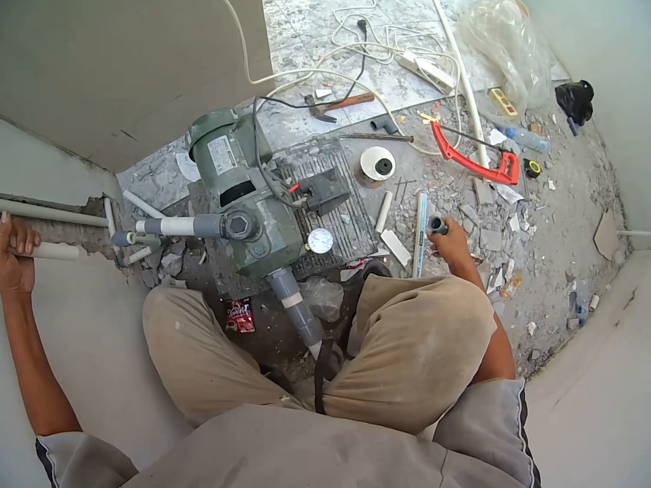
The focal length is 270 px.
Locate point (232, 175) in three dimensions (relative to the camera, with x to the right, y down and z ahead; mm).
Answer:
(-177, -130, 484)

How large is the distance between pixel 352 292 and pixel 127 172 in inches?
32.33

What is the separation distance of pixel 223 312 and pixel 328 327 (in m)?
0.304

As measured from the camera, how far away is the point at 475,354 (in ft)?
0.867

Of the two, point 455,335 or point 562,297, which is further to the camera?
point 562,297

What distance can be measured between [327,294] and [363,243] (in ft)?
0.589

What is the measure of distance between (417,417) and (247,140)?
54.2cm

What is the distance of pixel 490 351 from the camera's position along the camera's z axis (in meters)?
0.334

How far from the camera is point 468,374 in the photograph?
26.9cm

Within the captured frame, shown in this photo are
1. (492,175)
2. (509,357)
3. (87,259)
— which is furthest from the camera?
(492,175)

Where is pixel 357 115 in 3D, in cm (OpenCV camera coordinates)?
(9.6, -39.2, 75.2)

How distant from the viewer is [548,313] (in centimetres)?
78.6

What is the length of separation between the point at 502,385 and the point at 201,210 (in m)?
0.728

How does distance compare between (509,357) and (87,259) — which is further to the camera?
(87,259)

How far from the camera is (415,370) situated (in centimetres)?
28.6

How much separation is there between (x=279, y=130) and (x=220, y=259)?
0.405 m

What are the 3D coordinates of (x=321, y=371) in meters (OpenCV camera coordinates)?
(-0.007, 0.243, 0.473)

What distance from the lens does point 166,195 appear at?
0.712 metres

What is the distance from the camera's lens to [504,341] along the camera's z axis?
0.353 metres

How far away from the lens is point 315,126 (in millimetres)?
744

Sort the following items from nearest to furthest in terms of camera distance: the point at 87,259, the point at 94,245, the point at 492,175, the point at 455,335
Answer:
the point at 455,335 < the point at 87,259 < the point at 94,245 < the point at 492,175

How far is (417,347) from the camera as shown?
0.938 ft

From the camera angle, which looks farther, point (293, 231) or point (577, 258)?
point (577, 258)
